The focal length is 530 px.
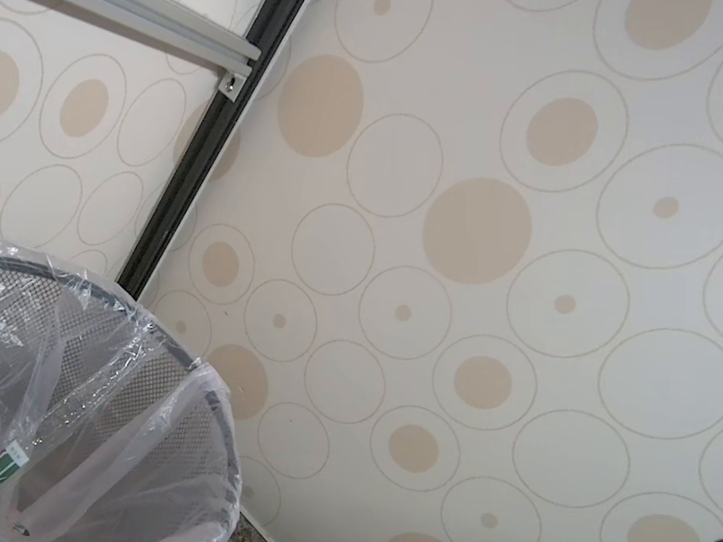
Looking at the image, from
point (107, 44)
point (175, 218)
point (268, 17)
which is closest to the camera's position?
point (107, 44)

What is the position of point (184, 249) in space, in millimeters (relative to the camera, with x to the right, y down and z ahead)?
(-253, -32, 738)

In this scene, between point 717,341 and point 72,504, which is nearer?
point 72,504

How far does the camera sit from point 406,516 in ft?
2.280

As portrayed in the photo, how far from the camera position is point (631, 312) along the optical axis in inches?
24.38

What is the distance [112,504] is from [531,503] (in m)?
0.486

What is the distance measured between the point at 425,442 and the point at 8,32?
0.588 metres

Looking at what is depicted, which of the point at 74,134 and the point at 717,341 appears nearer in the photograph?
the point at 74,134

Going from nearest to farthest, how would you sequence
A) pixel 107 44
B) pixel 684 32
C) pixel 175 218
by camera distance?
pixel 107 44 → pixel 684 32 → pixel 175 218

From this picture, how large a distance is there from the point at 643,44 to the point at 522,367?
11.75 inches

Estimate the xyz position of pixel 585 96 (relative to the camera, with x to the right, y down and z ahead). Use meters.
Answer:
(0.196, -0.149, 0.613)

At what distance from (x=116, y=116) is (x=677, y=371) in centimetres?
60.5

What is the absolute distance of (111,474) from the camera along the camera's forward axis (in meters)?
0.349

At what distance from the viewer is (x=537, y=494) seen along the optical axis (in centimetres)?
65.6

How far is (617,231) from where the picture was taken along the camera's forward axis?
24.24 inches

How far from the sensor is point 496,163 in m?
0.635

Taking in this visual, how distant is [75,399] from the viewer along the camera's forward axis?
1.149 ft

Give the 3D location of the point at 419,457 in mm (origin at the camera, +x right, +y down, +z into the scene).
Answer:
(66, 216, 683)

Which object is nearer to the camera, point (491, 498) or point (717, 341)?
point (717, 341)

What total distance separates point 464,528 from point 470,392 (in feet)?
0.529

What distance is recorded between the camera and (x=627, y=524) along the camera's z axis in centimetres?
63.7

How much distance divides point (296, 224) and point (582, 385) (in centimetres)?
35.3

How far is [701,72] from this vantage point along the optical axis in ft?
1.943
